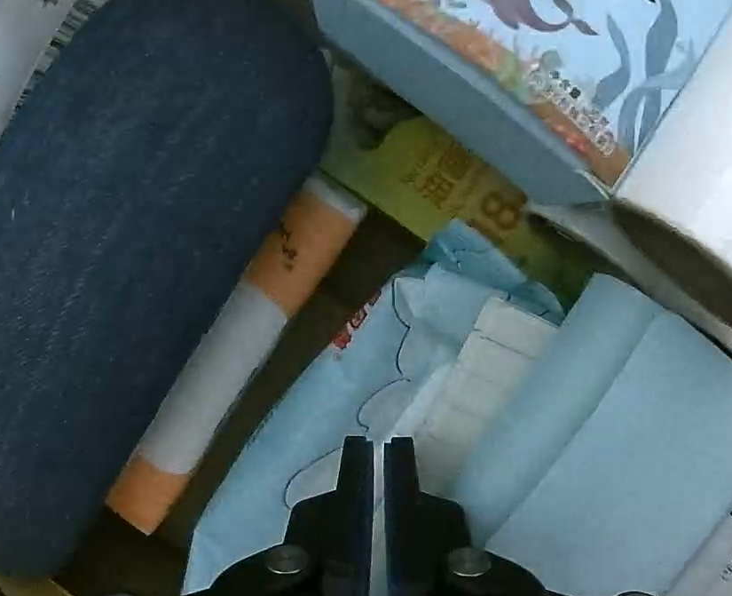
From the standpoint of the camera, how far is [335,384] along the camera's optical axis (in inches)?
5.29

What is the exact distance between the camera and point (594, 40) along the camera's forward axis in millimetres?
79

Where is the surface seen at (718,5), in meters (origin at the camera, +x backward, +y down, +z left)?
(-0.076, -0.056, -0.065)

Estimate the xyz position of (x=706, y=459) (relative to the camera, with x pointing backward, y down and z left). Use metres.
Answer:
(-0.092, 0.032, -0.069)

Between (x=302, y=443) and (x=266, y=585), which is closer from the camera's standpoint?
(x=266, y=585)

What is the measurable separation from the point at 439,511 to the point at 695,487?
5.5cm

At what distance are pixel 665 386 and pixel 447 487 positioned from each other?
4.9 cm

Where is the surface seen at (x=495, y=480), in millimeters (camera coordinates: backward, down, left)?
(-100, 36, -25)

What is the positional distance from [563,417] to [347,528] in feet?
0.147

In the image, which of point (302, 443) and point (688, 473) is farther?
point (302, 443)

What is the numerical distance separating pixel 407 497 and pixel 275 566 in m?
0.030

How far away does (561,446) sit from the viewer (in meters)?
0.096

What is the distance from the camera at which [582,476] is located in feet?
0.310

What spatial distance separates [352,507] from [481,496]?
1.05 inches

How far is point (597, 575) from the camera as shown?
94 mm

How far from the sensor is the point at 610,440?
0.094 m

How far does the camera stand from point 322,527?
8.7cm

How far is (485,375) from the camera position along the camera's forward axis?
0.115m

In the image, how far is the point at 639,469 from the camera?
9.3 cm

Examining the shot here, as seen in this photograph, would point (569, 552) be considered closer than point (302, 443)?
Yes
